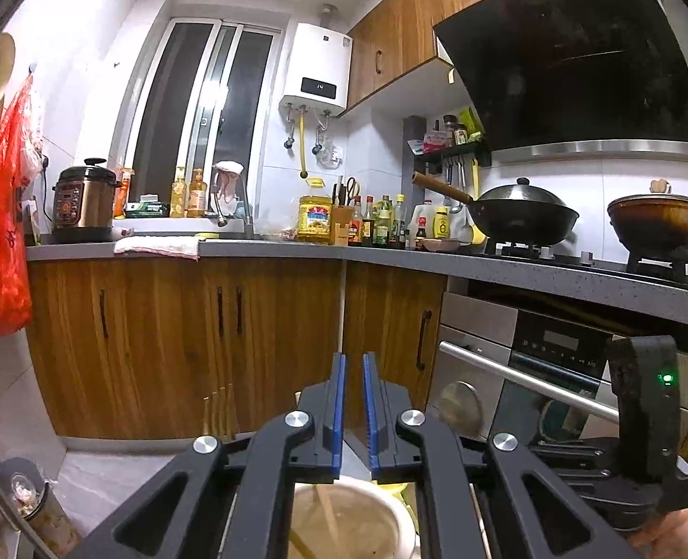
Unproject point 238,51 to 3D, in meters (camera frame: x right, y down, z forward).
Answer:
(-0.669, -1.447, 1.351)

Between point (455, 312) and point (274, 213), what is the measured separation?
1.108 meters

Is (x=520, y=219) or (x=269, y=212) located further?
(x=269, y=212)

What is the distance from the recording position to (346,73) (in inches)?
53.91

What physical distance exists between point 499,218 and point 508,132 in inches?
19.17

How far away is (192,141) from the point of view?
1.349m

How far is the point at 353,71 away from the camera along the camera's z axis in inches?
53.25

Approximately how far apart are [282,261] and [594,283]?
86.5cm

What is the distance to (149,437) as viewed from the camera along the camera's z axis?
0.785m

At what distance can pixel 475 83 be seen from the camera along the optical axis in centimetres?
85.3

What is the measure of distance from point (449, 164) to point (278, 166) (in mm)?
871

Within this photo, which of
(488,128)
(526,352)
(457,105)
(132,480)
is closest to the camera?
(526,352)

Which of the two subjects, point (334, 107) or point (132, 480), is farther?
point (334, 107)

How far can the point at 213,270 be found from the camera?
2.809 ft

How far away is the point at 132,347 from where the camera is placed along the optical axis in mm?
748

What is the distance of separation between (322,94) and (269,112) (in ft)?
1.029

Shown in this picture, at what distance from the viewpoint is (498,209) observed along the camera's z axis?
0.692 m

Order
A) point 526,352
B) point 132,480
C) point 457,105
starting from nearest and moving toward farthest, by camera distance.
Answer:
point 526,352, point 132,480, point 457,105

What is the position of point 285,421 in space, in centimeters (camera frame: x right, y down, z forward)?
(-1.7, 4.0, 7.5)

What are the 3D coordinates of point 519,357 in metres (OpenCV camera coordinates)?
(0.326, 0.142, 0.462)

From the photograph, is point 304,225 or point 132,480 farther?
point 304,225

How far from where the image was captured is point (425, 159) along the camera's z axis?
1329 mm

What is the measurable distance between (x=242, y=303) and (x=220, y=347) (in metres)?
0.167
